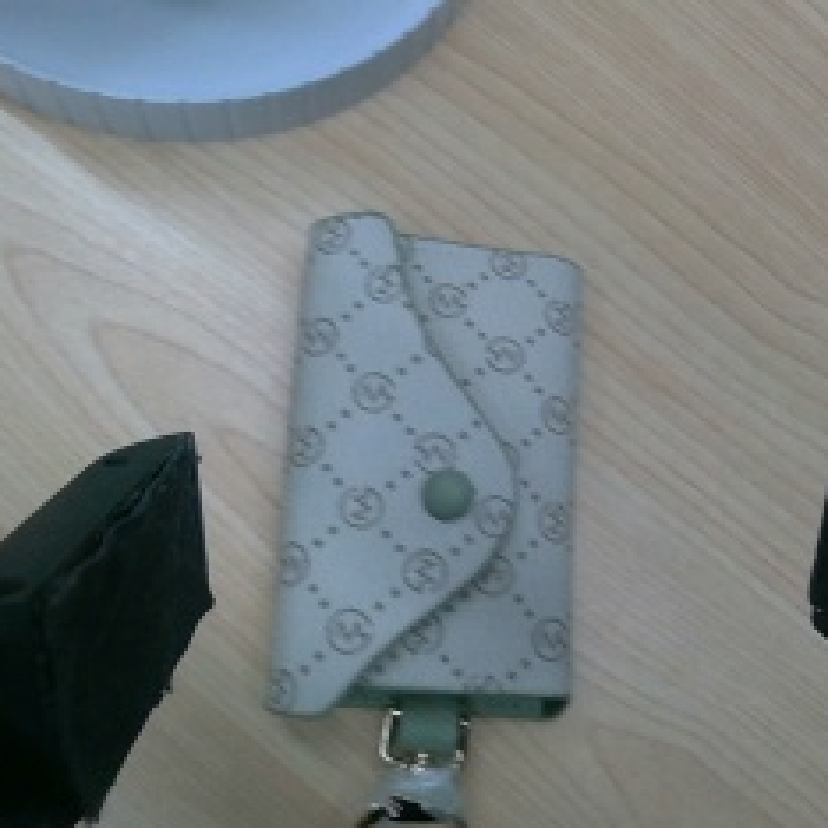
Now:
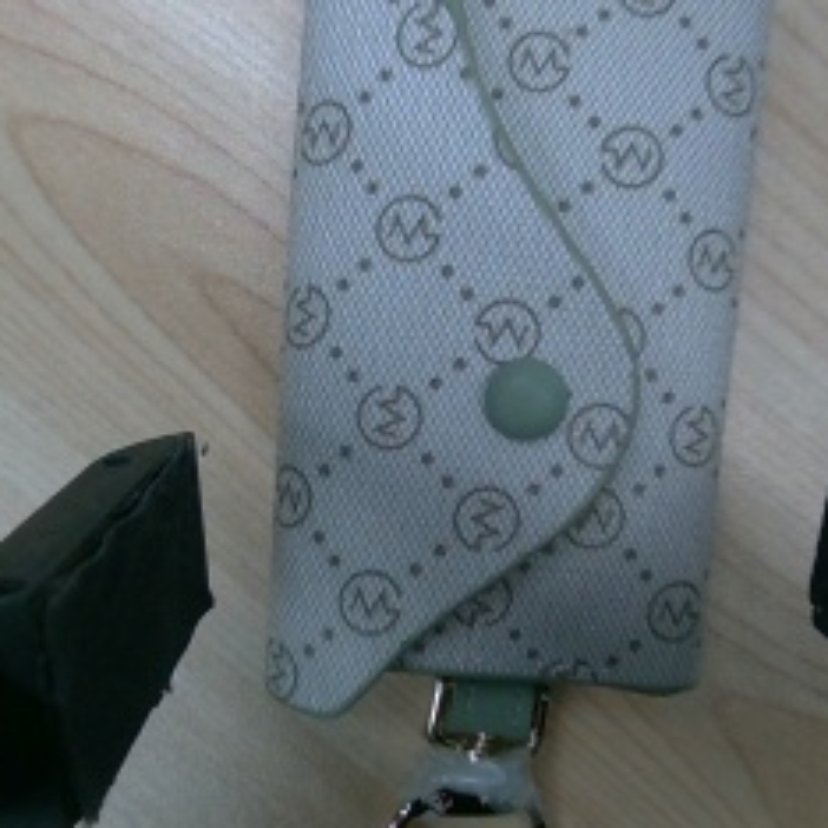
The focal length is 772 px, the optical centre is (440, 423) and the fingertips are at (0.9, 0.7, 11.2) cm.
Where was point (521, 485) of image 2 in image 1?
[447, 549]
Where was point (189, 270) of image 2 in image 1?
[216, 430]
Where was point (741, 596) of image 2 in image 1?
[597, 649]
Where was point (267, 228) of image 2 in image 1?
[273, 404]
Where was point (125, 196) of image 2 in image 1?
[173, 379]
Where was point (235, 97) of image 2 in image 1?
[256, 321]
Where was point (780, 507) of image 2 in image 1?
[617, 585]
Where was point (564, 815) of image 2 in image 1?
out of view
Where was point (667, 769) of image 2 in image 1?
[557, 787]
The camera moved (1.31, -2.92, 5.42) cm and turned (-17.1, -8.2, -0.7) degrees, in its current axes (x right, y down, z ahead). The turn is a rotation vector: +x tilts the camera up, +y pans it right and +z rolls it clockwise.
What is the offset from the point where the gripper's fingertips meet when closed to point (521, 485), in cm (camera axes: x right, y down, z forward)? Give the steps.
In image 1: (447, 549)
Lens distortion: small
Without the rotation = (447, 549) rotated by (17.1, 8.2, 0.7) degrees = (559, 317)
Parallax in y = 317 − 485 = -168 px
Pixels from centre = 317 − 423 = -106 px
Depth = (focal length × move down − pixels from centre × move ahead) / parallax = (772 × (-2.92) − (-106) × 5.42) / (-168) = (-2254.24 − (-574.52)) / (-168) = -1679.72 / (-168) = 10.0 cm
Right of the camera = (x − centre x) × depth / focal length = (521 − 440) × 10.0 / 772 = 1.0 cm
Down from the camera = (y − centre y) × depth / focal length = (485 − 423) × 10.0 / 772 = 0.8 cm
Offset = (right, down, depth) − fingertips = (1.0, 0.8, 10.0) − (0.9, 0.7, 11.2) = (0.1, 0.1, -1.2) cm
Between the fingers? yes
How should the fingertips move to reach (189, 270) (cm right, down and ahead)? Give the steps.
In image 1: (216, 430)
Lens distortion: small
Without the rotation = (216, 430) rotated by (17.1, 8.2, 0.7) degrees = (327, 194)
Parallax in x = 327 − 189 = 138 px
Pixels from centre = 327 − 440 = -113 px
Depth = (focal length × move right − pixels from centre × move ahead) / parallax = (772 × 1.31 − (-113) × 5.42) / 138 = (1011.32 − (-612.46)) / 138 = 1623.78 / 138 = 11.8 cm
Right of the camera = (x − centre x) × depth / focal length = (189 − 440) × 11.8 / 772 = -3.8 cm
Down from the camera = (y − centre y) × depth / focal length = (270 − 423) × 11.8 / 772 = -2.3 cm
Offset = (right, down, depth) − fingertips = (-3.8, -2.3, 11.8) − (0.9, 0.7, 11.2) = (-4.7, -3.0, 0.6) cm
Between the fingers? no
